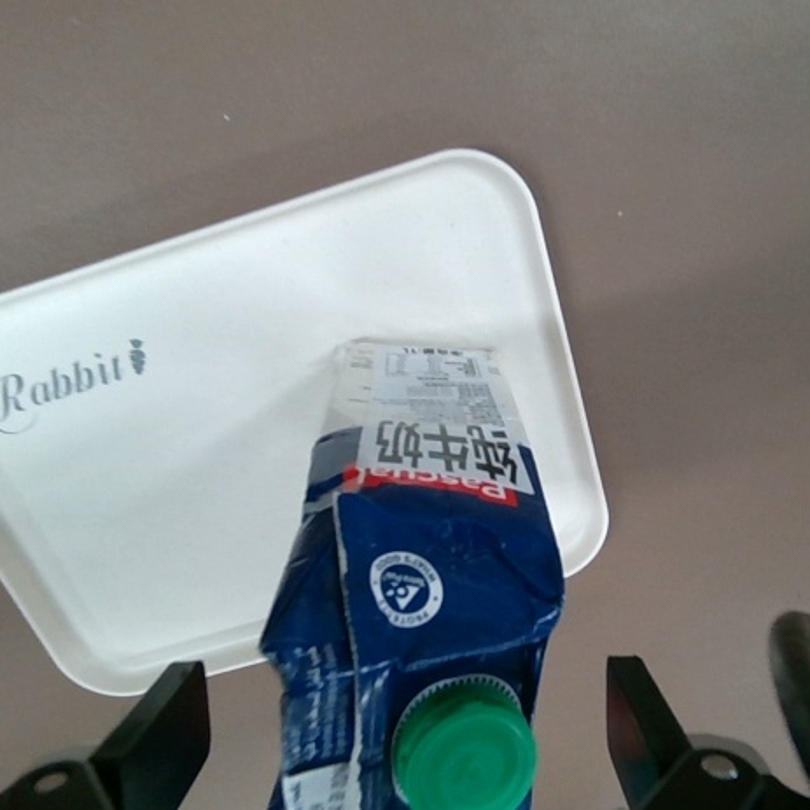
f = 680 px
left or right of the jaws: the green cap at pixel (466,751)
right
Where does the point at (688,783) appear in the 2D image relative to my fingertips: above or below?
below
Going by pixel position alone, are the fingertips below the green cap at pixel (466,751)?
no
